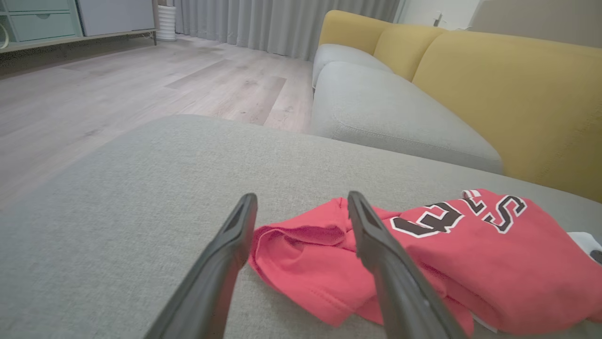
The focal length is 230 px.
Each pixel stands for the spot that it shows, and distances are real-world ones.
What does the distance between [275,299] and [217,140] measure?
10.19 inches

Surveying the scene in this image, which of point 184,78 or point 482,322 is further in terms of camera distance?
point 184,78

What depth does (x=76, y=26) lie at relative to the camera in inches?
59.62

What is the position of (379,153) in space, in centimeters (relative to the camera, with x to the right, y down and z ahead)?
(14.6, -4.9, 42.7)

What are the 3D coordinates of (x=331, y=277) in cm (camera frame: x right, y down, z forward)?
(2.3, 7.2, 16.8)

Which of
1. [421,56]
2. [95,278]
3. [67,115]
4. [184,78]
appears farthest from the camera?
[184,78]

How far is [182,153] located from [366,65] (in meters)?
1.569

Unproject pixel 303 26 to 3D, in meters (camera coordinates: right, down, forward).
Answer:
(0.030, -2.154, 3.193)

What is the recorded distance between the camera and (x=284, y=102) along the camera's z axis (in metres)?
1.679

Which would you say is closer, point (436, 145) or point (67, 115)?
point (436, 145)

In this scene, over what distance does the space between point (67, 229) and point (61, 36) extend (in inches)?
83.89

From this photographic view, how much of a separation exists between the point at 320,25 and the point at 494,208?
12.054ft

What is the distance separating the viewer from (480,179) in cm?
40.3

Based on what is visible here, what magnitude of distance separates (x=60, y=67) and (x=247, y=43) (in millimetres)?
2401

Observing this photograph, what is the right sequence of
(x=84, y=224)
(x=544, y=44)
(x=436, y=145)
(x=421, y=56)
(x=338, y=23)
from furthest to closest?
(x=338, y=23), (x=421, y=56), (x=544, y=44), (x=436, y=145), (x=84, y=224)

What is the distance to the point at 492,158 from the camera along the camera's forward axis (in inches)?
26.09

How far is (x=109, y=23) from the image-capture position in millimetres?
1763

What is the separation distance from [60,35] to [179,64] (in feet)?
2.577

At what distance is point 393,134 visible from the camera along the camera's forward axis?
631 millimetres

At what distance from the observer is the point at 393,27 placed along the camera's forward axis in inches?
83.54

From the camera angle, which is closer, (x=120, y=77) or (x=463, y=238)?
(x=463, y=238)

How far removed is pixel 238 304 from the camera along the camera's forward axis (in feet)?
0.557

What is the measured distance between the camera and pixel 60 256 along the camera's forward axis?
0.575ft
